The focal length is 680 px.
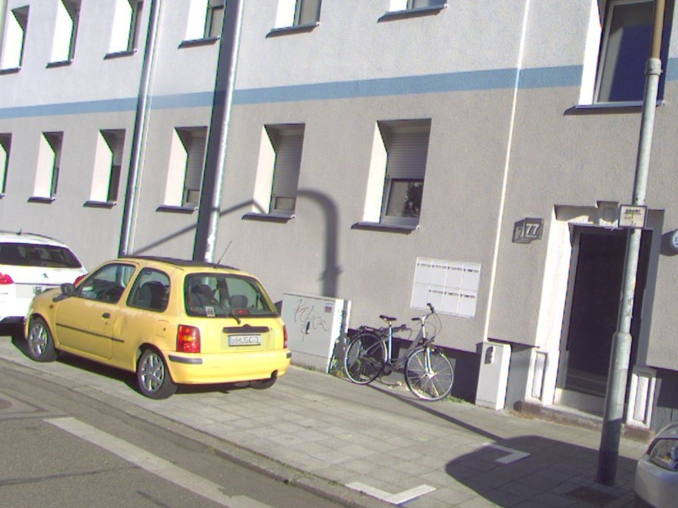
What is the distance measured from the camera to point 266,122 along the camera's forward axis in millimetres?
11931

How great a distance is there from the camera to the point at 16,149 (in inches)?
716

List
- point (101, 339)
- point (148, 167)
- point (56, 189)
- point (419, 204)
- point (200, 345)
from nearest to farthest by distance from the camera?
point (200, 345), point (101, 339), point (419, 204), point (148, 167), point (56, 189)

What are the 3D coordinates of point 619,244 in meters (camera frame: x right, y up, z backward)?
(4.00, 0.15, -9.27)

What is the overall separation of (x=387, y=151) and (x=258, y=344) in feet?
13.2

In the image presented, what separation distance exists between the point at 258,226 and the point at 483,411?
5286mm

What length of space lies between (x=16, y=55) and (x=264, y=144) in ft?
34.4

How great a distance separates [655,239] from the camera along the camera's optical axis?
286 inches

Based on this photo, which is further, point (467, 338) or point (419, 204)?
point (419, 204)

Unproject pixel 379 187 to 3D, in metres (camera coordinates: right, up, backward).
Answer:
(0.63, 0.97, -10.39)

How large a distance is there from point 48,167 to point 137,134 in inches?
160

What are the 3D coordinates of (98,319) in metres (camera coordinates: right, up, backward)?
(-2.61, -0.72, -8.09)

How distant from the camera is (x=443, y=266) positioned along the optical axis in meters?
9.16

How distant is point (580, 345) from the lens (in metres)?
9.49

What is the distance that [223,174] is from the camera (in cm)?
1233

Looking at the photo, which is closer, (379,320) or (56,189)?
(379,320)

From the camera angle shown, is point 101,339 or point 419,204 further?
point 419,204

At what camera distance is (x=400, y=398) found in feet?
28.1

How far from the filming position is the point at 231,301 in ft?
26.0

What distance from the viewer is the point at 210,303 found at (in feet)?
28.1

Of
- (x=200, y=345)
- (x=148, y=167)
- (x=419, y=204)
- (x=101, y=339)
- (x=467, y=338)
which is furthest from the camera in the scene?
(x=148, y=167)

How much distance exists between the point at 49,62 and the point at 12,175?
9.17 feet

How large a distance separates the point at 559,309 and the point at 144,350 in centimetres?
481
